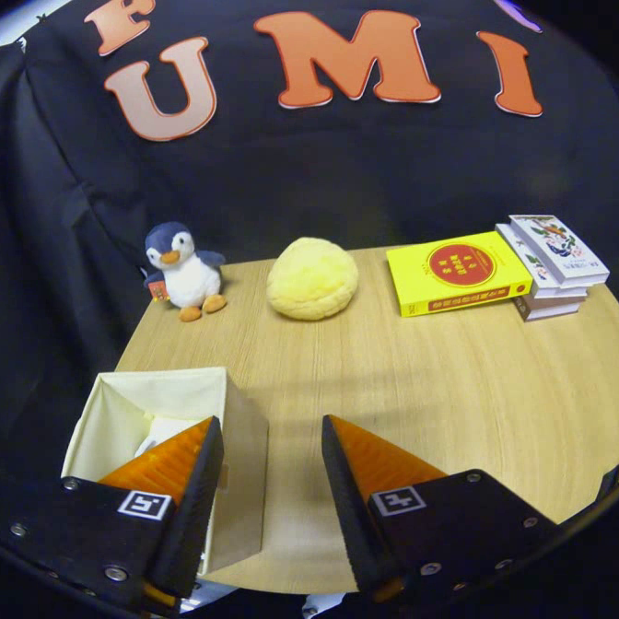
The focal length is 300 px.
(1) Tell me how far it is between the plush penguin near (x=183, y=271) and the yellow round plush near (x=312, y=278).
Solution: 10.5 inches.
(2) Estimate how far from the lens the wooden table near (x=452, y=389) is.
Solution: 14.7 inches.
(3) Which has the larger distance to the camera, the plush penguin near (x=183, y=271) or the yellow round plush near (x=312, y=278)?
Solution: The plush penguin.
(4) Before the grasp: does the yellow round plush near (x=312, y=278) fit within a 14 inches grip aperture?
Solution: Yes.
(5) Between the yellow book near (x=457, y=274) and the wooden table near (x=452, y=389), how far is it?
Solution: 9.5 inches.
